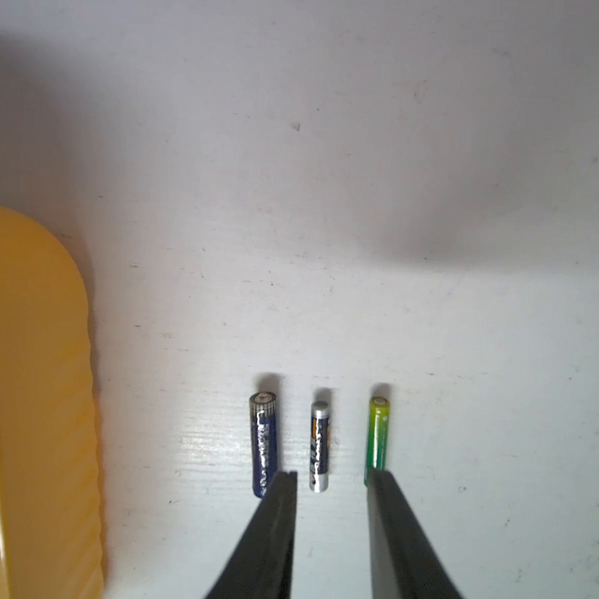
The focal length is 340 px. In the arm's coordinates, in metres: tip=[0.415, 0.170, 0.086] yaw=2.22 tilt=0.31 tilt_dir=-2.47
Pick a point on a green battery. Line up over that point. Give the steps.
Green battery: pixel (380, 404)
Going straight down, the gripper lands at: (330, 383)
Offset right in the picture: about 0.023 m
Offset up in the picture: about -0.008 m
Picture right, in the arm's axes = (cos(yaw), sin(yaw)) = (cos(2.22), sin(2.22)) = (-0.605, 0.797)
Picture up, in the arm's axes = (-sin(yaw), cos(yaw)) = (-0.797, -0.605)
Move = offset right * picture right + offset up * picture up = 0.023 * (-0.605, 0.797) + (-0.008) * (-0.797, -0.605) = (-0.008, 0.023) m
Goal = tip + move = (0.415, 0.170) + (-0.008, 0.023) = (0.407, 0.193) m
Distance to move = sqrt((-0.008)^2 + 0.023^2) = 0.024 m
Lined up before the move (within 0.02 m)? 0.024 >= 0.02, so no
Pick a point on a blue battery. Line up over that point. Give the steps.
Blue battery: pixel (263, 413)
Going straight down, the gripper lands at: (330, 383)
Offset right in the picture: about -0.032 m
Offset up in the picture: about -0.009 m
Picture right, in the arm's axes = (cos(yaw), sin(yaw)) = (cos(2.22), sin(2.22)) = (-0.605, 0.797)
Picture up, in the arm's axes = (-sin(yaw), cos(yaw)) = (-0.797, -0.605)
Move = offset right * picture right + offset up * picture up = -0.032 * (-0.605, 0.797) + (-0.009) * (-0.797, -0.605) = (0.027, -0.020) m
Goal = tip + move = (0.415, 0.170) + (0.027, -0.020) = (0.442, 0.150) m
Distance to move = sqrt(0.027^2 + (-0.020)^2) = 0.034 m
Lined up before the move (within 0.02 m)? 0.034 >= 0.02, so no
